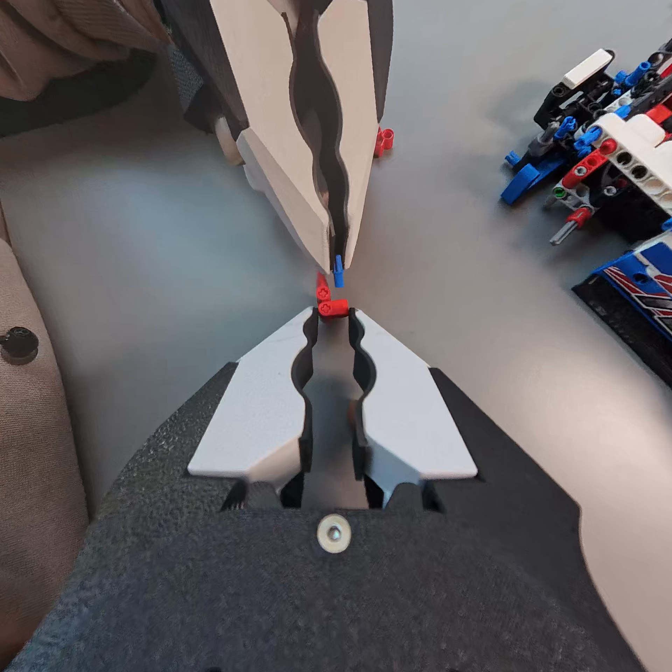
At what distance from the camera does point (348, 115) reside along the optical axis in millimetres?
116

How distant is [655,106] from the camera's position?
5.29 inches

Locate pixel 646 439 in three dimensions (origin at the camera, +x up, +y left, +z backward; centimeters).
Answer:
(-5.2, -15.4, -14.0)

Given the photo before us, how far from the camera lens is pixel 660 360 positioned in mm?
139

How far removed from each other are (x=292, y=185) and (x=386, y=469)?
0.347 ft

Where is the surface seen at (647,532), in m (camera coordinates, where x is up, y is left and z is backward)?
(-0.094, -0.148, -0.134)

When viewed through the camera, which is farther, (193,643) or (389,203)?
(389,203)

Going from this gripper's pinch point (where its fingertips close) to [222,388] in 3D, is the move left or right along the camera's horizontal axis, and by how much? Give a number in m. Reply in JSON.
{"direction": "left", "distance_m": 0.034}

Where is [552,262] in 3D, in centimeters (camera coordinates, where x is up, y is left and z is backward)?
(4.1, -12.1, -15.7)

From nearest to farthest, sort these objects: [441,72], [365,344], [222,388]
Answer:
1. [222,388]
2. [365,344]
3. [441,72]

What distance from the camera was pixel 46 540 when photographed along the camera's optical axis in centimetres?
12.5

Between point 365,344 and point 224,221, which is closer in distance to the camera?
point 365,344

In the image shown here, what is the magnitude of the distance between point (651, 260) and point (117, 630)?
7.99 inches

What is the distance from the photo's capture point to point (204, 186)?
18.0 centimetres

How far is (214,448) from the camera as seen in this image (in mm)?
68

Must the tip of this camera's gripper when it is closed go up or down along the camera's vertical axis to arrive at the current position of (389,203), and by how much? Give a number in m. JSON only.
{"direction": "up", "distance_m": 0.065}

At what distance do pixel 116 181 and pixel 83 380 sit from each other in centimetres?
12.9

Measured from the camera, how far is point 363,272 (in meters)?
0.164

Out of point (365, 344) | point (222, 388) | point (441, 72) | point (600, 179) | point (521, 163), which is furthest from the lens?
point (441, 72)

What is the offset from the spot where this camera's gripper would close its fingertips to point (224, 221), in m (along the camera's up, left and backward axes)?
(0.057, 0.070, -0.023)

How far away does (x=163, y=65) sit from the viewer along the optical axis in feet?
0.652

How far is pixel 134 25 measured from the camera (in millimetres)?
149

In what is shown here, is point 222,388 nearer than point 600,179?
Yes

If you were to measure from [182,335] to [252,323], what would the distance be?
0.042 metres

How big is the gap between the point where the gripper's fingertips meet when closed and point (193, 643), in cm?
12.9

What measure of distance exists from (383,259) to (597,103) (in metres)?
0.139

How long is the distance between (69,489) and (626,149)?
291mm
